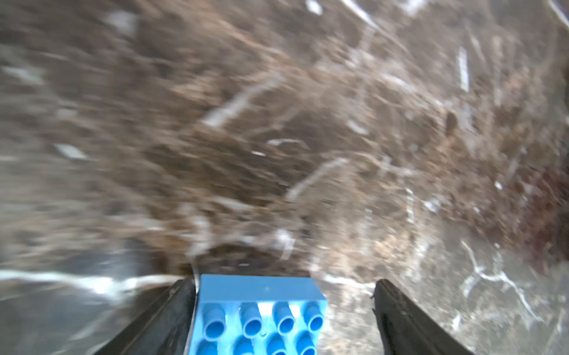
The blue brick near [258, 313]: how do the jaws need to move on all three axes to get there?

0.010 m to the left, 0.002 m down, 0.009 m back

